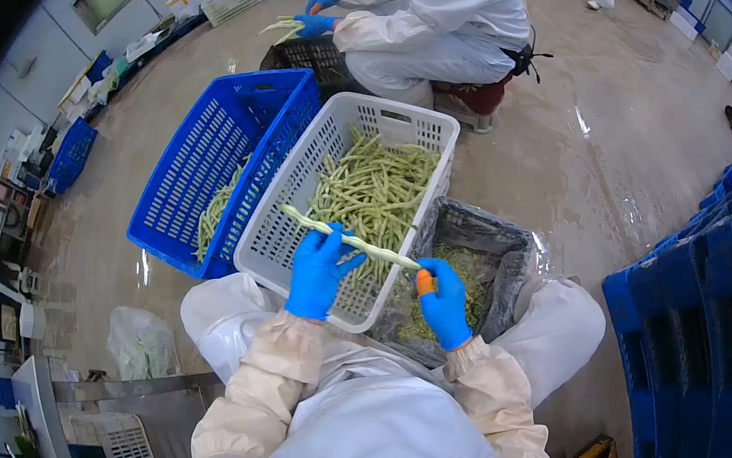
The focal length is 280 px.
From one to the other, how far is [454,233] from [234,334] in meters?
0.604

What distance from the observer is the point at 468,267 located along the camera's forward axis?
0.785m

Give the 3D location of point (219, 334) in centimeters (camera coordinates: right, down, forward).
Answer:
(-25.9, 17.5, 42.2)

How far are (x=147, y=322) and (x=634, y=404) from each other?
1912 millimetres

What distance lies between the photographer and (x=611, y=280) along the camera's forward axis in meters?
0.590

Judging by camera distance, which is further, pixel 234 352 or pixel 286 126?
pixel 286 126

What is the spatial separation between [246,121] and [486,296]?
3.534 feet

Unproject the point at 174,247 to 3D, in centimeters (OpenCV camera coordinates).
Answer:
(-67.7, 4.0, 83.2)

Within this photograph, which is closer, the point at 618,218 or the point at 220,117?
the point at 618,218

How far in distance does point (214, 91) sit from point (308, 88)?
41.5cm

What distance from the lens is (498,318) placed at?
1.847 ft

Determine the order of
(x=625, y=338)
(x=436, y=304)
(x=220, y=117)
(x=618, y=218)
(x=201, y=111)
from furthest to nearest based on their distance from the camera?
1. (x=220, y=117)
2. (x=201, y=111)
3. (x=618, y=218)
4. (x=625, y=338)
5. (x=436, y=304)

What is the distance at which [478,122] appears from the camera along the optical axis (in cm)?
92.9

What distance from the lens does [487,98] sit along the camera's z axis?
0.793 metres

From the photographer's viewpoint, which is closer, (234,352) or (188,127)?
(234,352)

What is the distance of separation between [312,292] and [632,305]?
824mm

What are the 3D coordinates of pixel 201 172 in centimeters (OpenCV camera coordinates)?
(-61.2, -22.8, 91.6)

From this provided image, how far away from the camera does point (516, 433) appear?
0.264m

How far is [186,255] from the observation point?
860mm

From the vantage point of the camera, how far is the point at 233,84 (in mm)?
850

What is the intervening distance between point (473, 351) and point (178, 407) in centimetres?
80.9

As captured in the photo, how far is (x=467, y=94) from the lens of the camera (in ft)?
2.616

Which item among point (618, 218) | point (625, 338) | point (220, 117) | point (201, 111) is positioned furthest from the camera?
point (220, 117)
